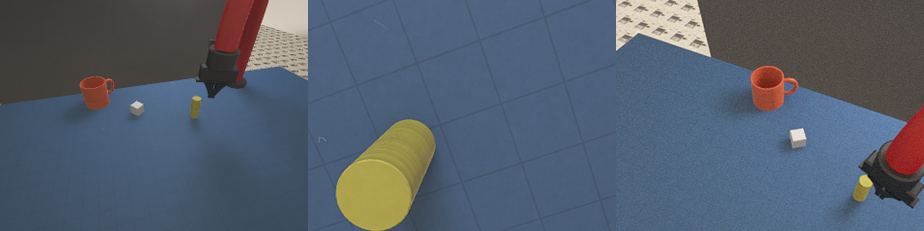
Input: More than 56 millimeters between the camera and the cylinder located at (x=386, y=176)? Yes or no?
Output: yes
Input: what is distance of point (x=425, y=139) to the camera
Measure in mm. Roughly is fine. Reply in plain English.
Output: Roughly 183 millimeters from the viewpoint.
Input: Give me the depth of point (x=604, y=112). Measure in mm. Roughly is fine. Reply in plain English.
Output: Around 196 millimeters.
